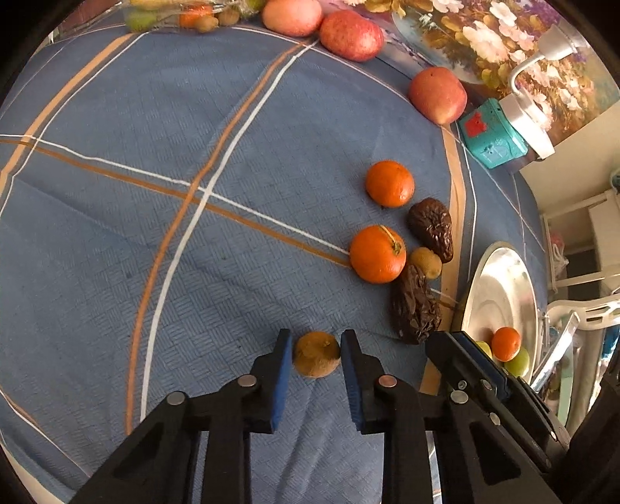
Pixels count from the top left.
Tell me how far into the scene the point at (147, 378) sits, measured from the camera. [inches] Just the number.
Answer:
3.8
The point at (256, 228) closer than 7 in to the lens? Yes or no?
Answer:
Yes
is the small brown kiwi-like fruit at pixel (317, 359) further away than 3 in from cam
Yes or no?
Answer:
Yes
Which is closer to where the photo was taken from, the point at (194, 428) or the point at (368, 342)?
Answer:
point at (194, 428)
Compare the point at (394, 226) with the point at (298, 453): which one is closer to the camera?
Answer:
point at (298, 453)
